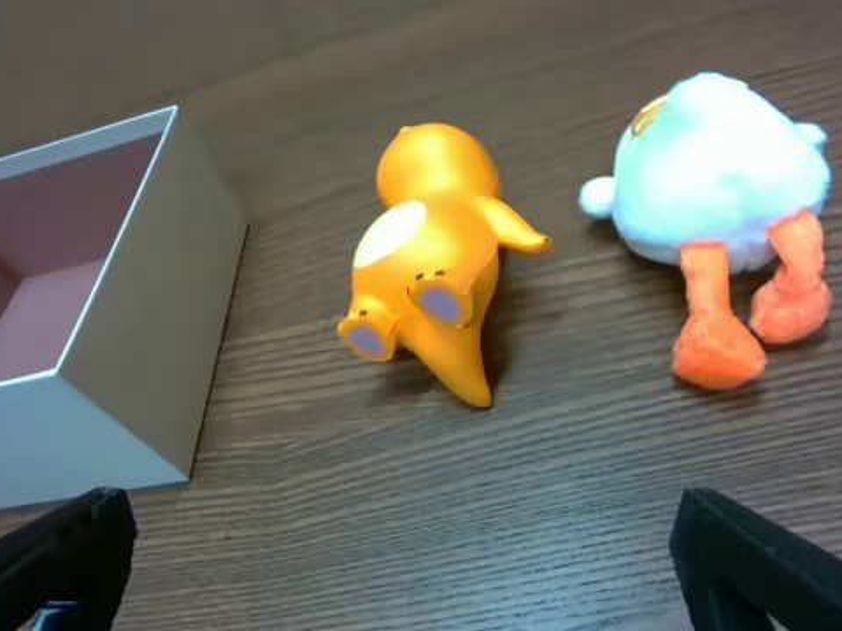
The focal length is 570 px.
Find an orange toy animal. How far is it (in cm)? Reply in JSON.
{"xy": [425, 260], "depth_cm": 21.7}
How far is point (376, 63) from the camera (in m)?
0.493
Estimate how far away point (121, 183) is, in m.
0.365
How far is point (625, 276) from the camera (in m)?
0.274
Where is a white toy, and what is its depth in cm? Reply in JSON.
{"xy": [709, 198], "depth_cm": 22.0}
